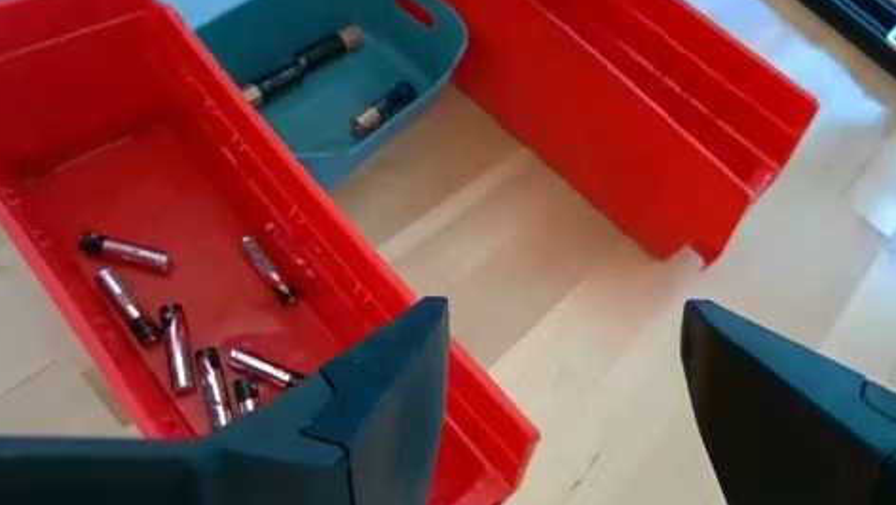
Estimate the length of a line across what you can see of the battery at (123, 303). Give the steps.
Actual span ≈ 4.6 cm
Endpoints: (98, 270), (154, 342)
Apparent span = √((154 − 98)² + (342 − 270)²) = 91 px
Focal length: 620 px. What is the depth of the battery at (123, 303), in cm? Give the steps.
Depth = focal length × actual span / apparent span = 620 × 4.6 / 91 = 31.3 cm
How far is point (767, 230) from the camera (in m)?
0.439
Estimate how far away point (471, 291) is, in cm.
35.6
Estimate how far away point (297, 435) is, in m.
0.061
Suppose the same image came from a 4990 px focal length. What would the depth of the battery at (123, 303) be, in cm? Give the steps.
Depth = focal length × actual span / apparent span = 4990 × 4.6 / 91 = 252.2 cm
